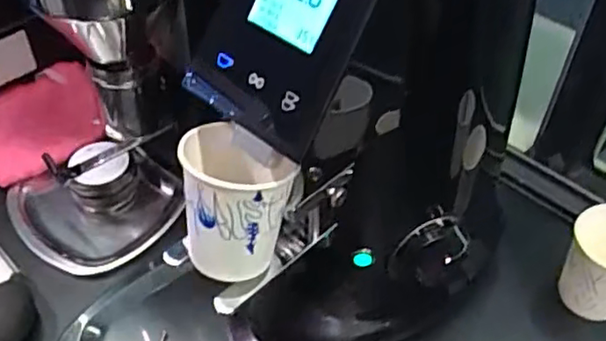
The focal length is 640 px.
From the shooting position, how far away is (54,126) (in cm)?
66.5

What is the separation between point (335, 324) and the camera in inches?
18.90

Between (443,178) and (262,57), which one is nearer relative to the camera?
(262,57)

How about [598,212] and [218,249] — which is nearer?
[218,249]

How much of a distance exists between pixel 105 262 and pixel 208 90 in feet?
0.844

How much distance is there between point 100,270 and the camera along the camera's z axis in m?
0.570

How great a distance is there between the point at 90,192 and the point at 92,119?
7.4 centimetres

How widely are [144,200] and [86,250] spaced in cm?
7.4

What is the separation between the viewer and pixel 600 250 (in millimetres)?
491

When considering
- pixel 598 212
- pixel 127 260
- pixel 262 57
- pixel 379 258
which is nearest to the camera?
pixel 262 57

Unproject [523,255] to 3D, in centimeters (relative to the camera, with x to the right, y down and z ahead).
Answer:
(19.2, 7.4, 56.1)

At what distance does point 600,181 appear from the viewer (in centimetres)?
70.3

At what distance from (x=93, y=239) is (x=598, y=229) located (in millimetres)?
435

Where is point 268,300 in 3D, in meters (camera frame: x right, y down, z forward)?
(-0.027, 0.100, 0.496)

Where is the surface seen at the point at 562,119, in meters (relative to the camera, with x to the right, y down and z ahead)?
(0.244, -0.048, 0.604)

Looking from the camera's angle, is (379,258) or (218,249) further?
(379,258)

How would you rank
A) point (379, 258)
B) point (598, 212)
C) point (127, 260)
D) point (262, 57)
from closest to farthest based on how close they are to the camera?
point (262, 57)
point (379, 258)
point (598, 212)
point (127, 260)

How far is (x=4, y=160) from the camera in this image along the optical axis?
0.630 metres

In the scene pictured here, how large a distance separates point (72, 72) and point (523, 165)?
0.496 m

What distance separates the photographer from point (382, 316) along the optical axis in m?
0.478

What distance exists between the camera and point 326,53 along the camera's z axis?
1.049ft

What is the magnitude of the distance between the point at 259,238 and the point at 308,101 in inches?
3.62

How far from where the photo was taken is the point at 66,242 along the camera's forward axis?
23.14 inches
